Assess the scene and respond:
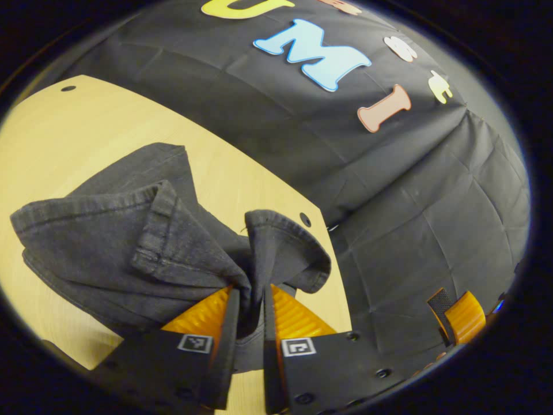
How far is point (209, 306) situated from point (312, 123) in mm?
677

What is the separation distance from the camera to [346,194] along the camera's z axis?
833 mm

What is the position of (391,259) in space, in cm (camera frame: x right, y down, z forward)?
(42.6, 20.5, 55.1)

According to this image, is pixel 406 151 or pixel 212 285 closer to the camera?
pixel 212 285

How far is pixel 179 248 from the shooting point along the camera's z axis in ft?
0.32

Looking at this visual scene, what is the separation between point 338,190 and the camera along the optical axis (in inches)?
32.31

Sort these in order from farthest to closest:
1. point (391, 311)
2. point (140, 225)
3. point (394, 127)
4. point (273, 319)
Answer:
point (394, 127) → point (391, 311) → point (140, 225) → point (273, 319)

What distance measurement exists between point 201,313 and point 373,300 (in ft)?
2.21

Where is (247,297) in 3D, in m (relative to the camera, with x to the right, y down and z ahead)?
(-0.018, 0.069, 0.110)

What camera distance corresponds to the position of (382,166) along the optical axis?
73.6cm

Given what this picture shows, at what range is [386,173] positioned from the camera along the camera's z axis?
2.380ft

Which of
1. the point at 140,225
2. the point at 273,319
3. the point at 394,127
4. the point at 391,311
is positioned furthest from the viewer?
the point at 394,127

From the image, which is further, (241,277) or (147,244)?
(241,277)

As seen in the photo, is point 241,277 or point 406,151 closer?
point 241,277

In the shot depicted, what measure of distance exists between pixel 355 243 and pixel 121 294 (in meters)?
0.72

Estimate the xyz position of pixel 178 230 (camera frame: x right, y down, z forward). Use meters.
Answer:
(-0.057, 0.016, 0.097)

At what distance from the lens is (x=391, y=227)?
59.5cm

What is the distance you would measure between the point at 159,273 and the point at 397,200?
0.78 m

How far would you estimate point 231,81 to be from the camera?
1.555 ft

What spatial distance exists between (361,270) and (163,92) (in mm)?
1056

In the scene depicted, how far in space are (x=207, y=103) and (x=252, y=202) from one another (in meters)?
0.47

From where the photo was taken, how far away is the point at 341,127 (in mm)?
615

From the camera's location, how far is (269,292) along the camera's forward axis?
0.11 m
